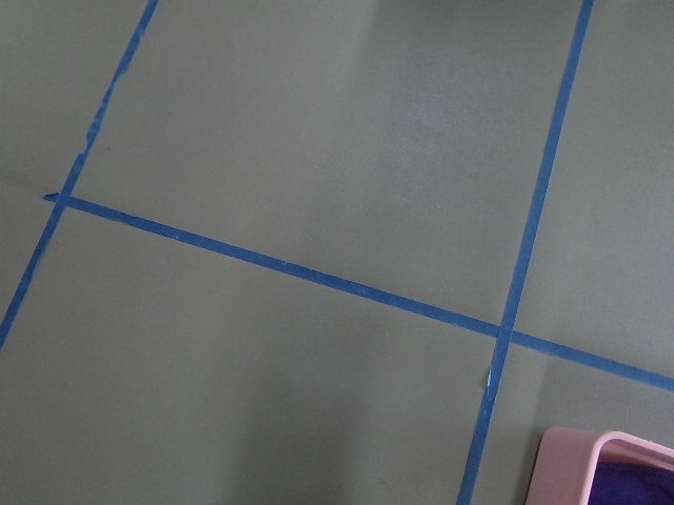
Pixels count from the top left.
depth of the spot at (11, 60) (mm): 466
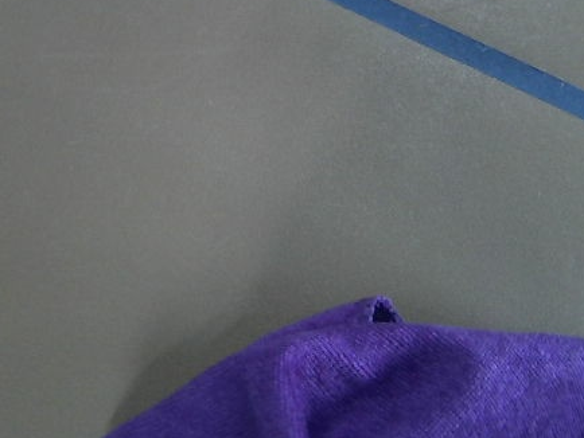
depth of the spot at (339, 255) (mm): 206
